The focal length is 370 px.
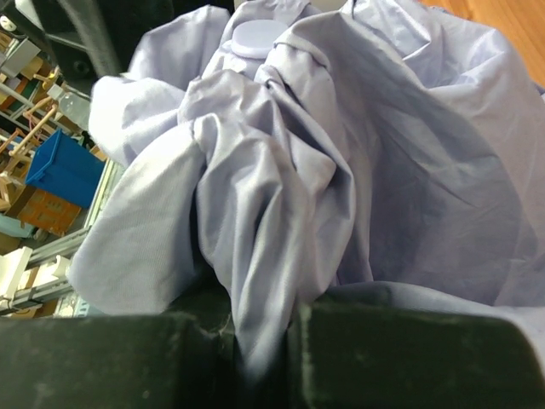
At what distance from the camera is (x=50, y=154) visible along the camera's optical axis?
8.038 feet

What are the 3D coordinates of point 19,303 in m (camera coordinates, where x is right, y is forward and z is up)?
(-0.564, 0.787, -0.221)

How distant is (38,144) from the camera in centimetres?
291.3

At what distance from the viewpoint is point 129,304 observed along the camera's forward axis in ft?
0.270

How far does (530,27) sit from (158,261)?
1.742ft

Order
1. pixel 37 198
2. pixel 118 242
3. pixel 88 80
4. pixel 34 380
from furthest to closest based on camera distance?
pixel 37 198
pixel 88 80
pixel 118 242
pixel 34 380

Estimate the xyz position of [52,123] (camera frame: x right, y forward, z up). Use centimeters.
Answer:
(-191.5, 308.4, 70.8)

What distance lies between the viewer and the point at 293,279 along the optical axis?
0.073 metres

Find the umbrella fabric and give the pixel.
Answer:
(277, 281)

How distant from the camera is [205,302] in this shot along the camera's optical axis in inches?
3.20

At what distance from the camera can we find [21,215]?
8.454 feet

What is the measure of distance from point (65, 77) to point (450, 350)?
19.0cm

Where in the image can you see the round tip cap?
(258, 38)

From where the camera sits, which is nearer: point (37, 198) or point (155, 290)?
point (155, 290)

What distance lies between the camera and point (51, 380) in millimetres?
30

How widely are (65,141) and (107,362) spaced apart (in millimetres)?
2999

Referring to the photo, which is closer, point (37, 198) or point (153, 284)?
point (153, 284)

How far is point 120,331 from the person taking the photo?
4.0cm

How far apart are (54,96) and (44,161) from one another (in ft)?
6.400
